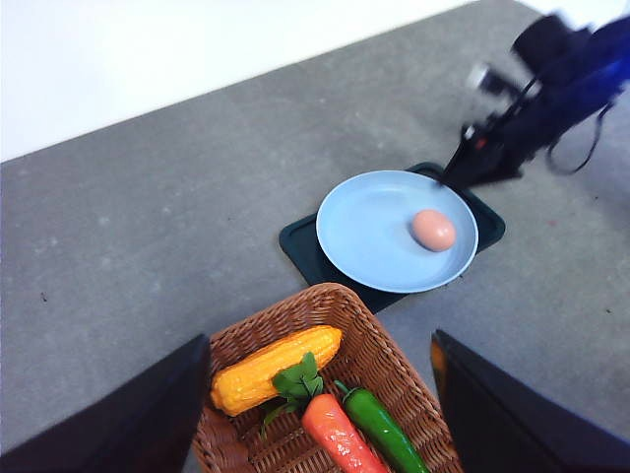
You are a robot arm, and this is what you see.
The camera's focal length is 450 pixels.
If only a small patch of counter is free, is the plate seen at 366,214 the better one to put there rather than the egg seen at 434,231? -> No.
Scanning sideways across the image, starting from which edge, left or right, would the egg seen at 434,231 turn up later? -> Left.
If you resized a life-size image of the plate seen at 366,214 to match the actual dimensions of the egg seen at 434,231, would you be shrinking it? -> Yes.
